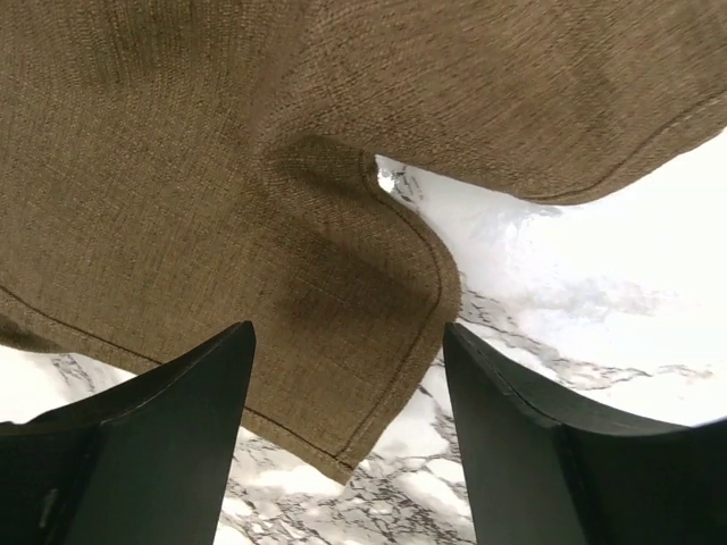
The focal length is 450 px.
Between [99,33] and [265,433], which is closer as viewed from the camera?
[99,33]

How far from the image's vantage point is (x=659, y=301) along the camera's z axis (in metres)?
0.158

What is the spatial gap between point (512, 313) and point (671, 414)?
73 millimetres

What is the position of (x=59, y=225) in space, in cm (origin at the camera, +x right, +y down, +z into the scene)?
(-12.3, -2.1, 17.6)

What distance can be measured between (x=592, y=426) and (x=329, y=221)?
0.114 meters

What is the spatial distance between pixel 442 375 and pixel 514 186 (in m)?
0.078

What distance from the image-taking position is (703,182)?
0.484 ft

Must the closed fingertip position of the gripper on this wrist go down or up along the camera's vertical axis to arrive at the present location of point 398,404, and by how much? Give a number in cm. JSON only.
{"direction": "down", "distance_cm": 3.2}

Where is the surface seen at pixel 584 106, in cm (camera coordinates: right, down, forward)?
(6.3, -5.0, 12.8)

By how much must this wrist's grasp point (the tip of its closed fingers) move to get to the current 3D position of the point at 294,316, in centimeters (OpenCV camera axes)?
(-2.2, -0.4, 2.5)

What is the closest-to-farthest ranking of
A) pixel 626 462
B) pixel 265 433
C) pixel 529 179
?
pixel 626 462, pixel 529 179, pixel 265 433

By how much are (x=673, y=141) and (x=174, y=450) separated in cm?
16.0

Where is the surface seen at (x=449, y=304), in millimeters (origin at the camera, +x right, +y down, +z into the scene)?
(31, 10, 166)

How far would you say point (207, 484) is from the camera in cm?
10.7

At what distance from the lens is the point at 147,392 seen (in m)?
0.088

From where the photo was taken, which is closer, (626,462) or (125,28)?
(626,462)

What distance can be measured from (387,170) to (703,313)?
0.124m

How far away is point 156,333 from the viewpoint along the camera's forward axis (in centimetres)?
18.4

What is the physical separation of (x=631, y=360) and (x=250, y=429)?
0.506 ft

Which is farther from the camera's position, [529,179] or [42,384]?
[42,384]

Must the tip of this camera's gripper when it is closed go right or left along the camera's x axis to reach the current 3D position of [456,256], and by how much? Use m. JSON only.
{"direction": "right", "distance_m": 0.039}

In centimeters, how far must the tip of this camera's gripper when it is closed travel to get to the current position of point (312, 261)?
3.4

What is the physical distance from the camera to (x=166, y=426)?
0.086 metres

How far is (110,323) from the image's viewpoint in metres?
0.186

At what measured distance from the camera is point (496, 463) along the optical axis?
0.300 feet

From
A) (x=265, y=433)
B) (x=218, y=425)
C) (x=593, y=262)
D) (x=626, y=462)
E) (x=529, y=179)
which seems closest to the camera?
(x=626, y=462)

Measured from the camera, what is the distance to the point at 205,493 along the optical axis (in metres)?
0.106
